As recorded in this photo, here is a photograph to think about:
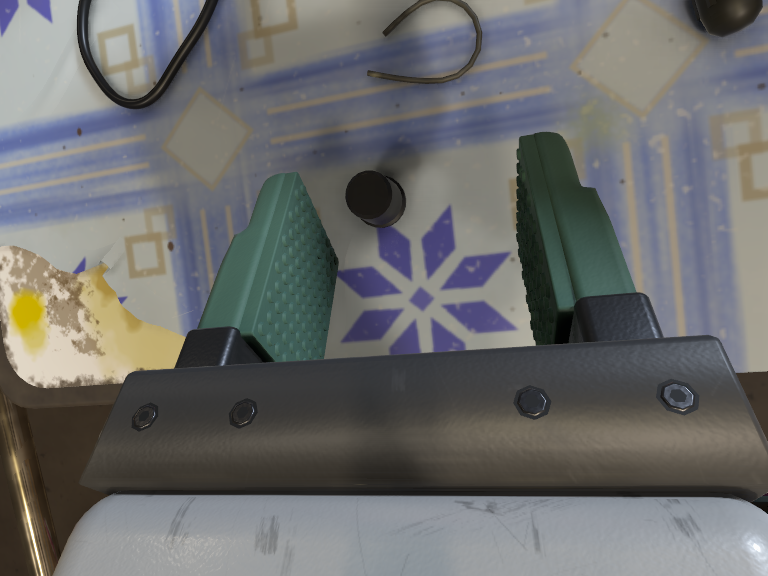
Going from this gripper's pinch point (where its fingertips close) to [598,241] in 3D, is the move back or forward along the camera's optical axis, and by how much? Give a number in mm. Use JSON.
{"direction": "back", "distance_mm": 46}

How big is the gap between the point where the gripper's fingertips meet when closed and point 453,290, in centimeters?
9.1

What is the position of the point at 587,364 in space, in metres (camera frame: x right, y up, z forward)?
(0.028, -0.011, 0.062)

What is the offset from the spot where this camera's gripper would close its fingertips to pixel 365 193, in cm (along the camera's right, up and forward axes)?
(-1.7, 1.8, 6.3)

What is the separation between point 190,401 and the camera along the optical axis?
2.89 inches

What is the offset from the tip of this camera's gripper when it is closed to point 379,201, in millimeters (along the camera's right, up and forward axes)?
(-11, 14, 62)

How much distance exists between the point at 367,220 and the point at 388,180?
2.0 cm

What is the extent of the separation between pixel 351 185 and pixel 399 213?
3.0 centimetres

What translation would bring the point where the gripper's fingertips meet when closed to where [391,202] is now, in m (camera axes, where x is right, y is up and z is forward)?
(-0.006, 0.014, 0.064)

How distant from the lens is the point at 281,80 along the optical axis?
22.5cm

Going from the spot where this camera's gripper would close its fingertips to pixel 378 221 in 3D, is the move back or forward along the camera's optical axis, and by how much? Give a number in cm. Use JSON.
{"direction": "forward", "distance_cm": 7.5}

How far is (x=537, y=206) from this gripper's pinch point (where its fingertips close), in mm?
43

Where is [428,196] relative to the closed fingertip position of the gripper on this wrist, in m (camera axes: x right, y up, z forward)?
(0.012, 0.020, 0.084)

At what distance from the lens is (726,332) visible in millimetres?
190

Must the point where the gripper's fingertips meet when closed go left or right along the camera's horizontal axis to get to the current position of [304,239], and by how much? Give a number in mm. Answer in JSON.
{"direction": "left", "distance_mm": 30}

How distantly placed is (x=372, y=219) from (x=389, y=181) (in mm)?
18

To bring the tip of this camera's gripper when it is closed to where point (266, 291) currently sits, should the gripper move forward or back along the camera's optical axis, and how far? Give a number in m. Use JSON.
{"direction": "back", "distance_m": 0.033}

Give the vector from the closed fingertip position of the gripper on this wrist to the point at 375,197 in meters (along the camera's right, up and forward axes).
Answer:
(-0.013, 0.016, 0.062)

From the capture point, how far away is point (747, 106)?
0.603ft

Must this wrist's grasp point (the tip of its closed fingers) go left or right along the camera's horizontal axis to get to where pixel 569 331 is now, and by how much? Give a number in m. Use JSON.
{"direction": "right", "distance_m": 0.025}
